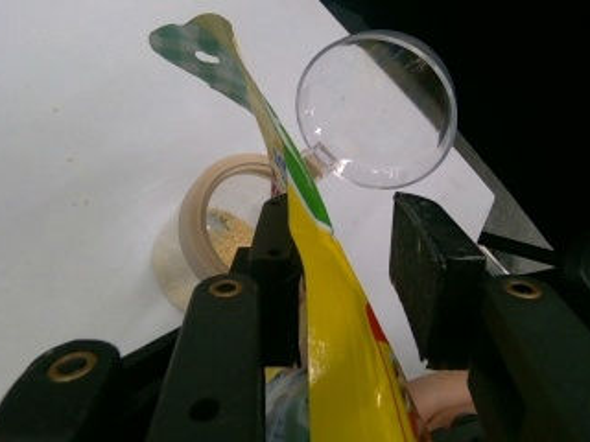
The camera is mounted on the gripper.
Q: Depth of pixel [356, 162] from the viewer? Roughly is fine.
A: Roughly 22 cm.
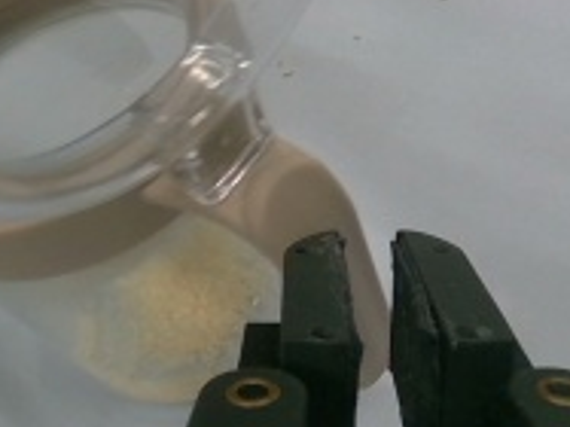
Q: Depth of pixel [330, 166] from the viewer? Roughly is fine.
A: Roughly 22 cm.
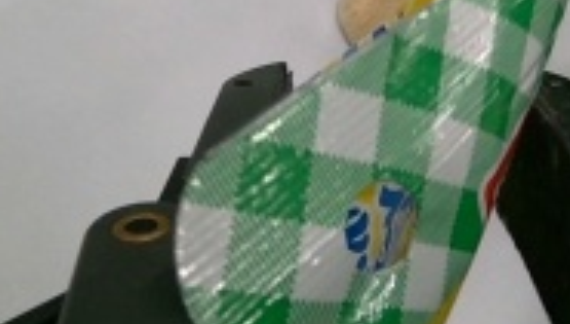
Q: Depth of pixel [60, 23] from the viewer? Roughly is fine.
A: Roughly 28 cm.
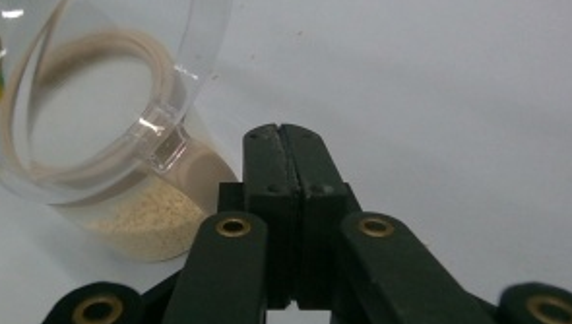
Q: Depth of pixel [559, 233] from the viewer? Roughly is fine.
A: Roughly 20 cm.
